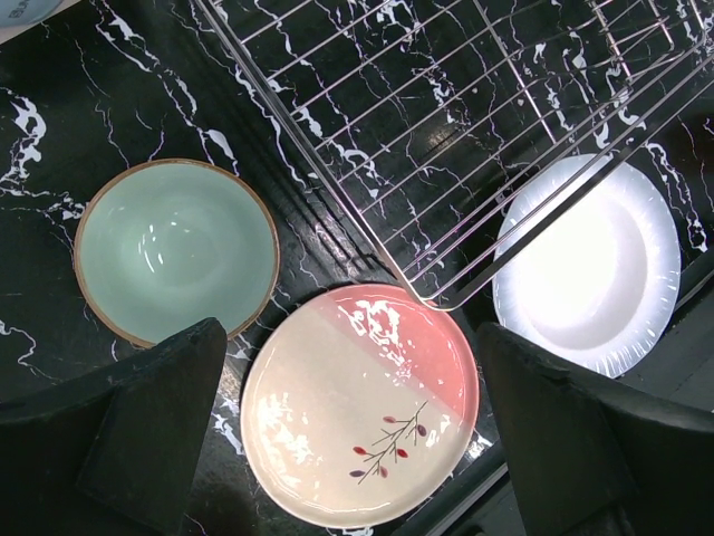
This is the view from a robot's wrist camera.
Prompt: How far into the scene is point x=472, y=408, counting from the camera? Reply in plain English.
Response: The distance from the camera to point x=472, y=408 is 40 cm.

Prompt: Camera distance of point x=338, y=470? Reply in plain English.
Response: The image puts point x=338, y=470 at a depth of 37 cm.

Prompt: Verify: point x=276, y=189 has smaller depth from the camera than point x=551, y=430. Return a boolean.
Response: False

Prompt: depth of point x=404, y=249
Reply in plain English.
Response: From the viewpoint of this photo, point x=404, y=249 is 38 cm away.

